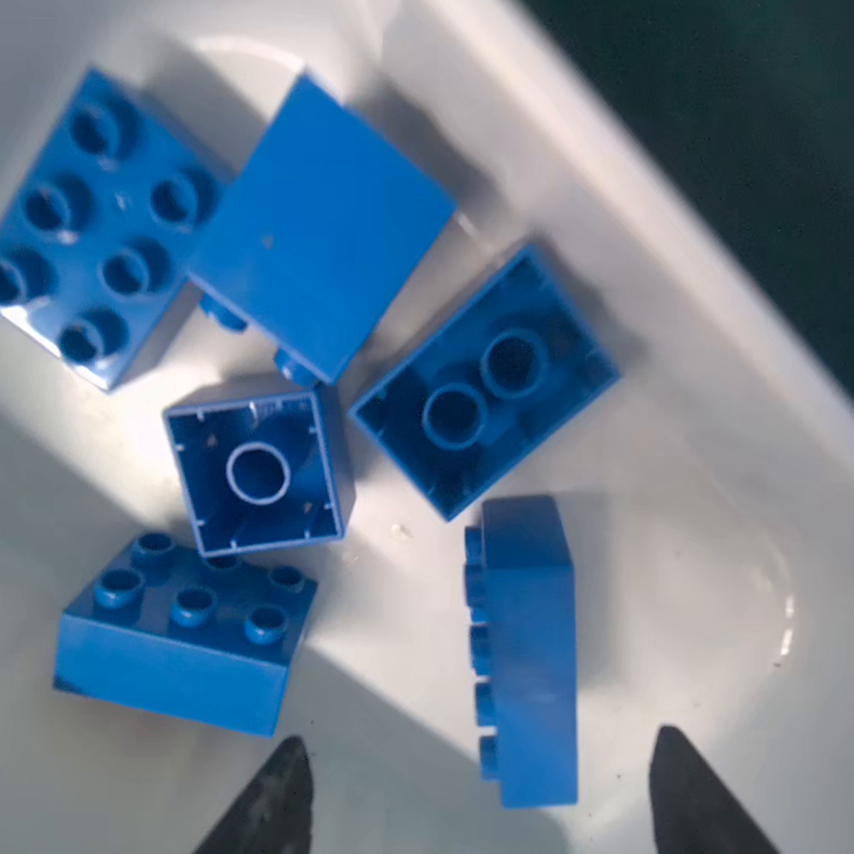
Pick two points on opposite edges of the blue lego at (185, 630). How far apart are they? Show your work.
True size ≈ 4.7 cm
Opposite edges: (72, 601), (292, 658)
Size in the image = √((292 - 72)² + (658 - 601)²) = 227 px
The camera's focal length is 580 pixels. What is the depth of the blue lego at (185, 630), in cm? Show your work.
Depth = focal length · true size / size in the image = 580 · 4.7 / 227 = 12.0 cm
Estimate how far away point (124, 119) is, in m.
0.10
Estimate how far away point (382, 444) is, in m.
0.12
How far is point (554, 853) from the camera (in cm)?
17.8
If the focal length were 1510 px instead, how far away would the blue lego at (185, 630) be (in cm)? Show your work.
Depth = focal length · true size / size in the image = 1510 · 4.7 / 227 = 31.3 cm
